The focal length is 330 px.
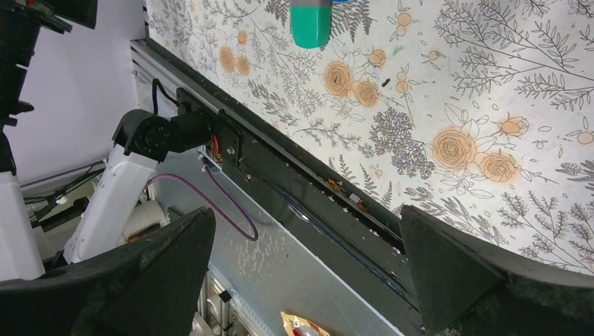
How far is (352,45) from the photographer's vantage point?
0.344 metres

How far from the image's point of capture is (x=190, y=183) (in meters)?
0.778

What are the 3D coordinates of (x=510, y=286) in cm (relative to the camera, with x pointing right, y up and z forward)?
(4.5, -2.5, 6.6)

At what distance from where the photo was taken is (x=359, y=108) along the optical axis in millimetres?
365

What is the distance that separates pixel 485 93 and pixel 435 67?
1.93 inches

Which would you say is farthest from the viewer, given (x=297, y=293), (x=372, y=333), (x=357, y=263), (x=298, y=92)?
(x=297, y=293)

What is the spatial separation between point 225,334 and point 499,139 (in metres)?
0.939

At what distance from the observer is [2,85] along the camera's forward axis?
1.269 ft

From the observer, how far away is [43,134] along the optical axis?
71.4 cm

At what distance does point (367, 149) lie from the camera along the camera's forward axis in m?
0.377

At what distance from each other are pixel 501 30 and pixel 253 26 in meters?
0.302

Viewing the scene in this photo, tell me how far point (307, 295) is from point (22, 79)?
0.514 m

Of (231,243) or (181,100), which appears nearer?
(181,100)

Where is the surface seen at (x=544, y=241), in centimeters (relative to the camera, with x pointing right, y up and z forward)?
(21.5, -6.4, 27.5)

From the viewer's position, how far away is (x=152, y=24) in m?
0.645

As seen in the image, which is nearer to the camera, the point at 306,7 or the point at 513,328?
the point at 513,328

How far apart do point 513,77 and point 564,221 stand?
0.126 metres

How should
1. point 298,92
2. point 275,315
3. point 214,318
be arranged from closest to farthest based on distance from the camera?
1. point 298,92
2. point 275,315
3. point 214,318

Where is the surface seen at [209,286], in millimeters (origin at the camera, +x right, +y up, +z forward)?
(-250, -337, 936)

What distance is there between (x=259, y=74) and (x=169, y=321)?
40.5cm

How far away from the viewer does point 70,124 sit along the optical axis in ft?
2.435

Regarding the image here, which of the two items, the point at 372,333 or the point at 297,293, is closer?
the point at 372,333

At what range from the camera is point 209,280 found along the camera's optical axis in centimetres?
92.4
